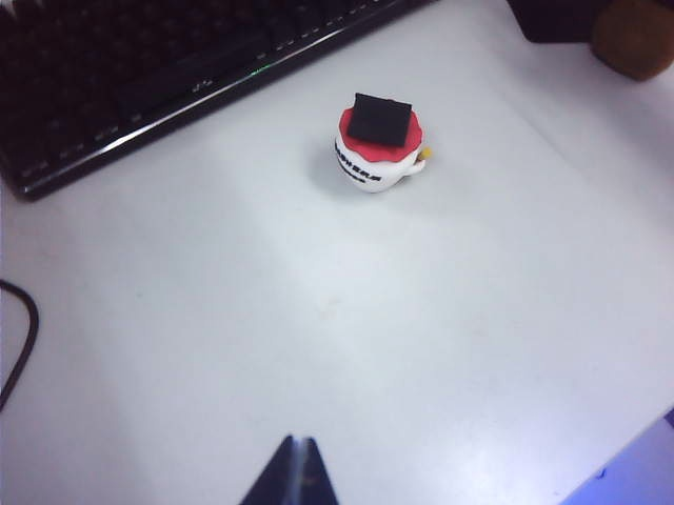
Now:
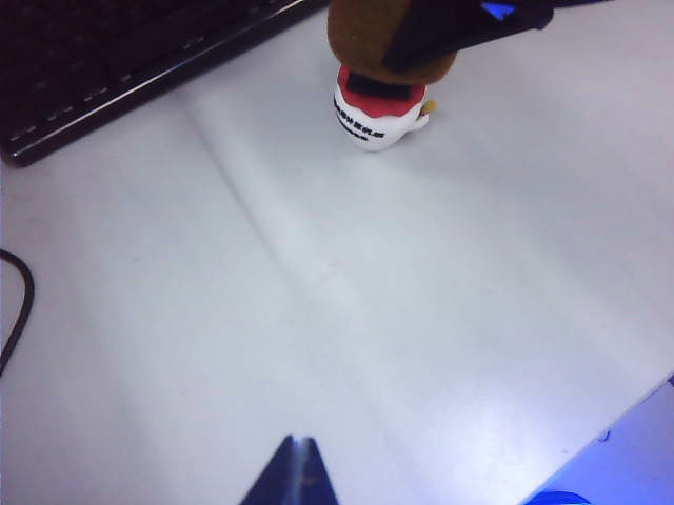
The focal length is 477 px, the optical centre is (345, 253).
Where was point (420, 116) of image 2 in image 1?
[417, 161]
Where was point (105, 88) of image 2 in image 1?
[116, 128]
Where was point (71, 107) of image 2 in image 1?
[81, 146]
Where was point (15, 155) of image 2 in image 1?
[26, 190]
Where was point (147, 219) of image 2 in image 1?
[152, 254]
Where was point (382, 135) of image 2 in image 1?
[379, 178]
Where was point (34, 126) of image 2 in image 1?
[46, 163]
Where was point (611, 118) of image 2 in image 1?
[600, 165]
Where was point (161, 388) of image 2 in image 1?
[159, 423]
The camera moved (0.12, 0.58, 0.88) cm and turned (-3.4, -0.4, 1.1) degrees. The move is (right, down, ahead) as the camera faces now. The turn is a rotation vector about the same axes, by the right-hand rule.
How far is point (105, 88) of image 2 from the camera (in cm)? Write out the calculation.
Same point in image 1: (116, 128)
Lens distortion: small
With the camera's turn undone = (116, 128) rotated by (3.4, 0.4, -1.1) degrees = (114, 102)
Parallax in y = 102 - 88 = 14 px
Pixels from centre = 102 - 253 = -151 px
Depth = (focal length · move down - pixels from centre · move ahead) / parallax = (477 · 0.58 - (-151) · 0.88) / 14 = (276.66 - (-132.88)) / 14 = 409.54 / 14 = 29.3 cm
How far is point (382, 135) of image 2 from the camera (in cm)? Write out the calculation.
Same point in image 1: (379, 178)
Lens distortion: small
With the camera's turn undone = (379, 178) rotated by (3.4, 0.4, -1.1) degrees = (381, 148)
Parallax in y = 148 - 135 = 13 px
Pixels from centre = 148 - 253 = -105 px
Depth = (focal length · move down - pixels from centre · move ahead) / parallax = (477 · 0.58 - (-105) · 0.88) / 13 = (276.66 - (-92.4)) / 13 = 369.06 / 13 = 28.4 cm
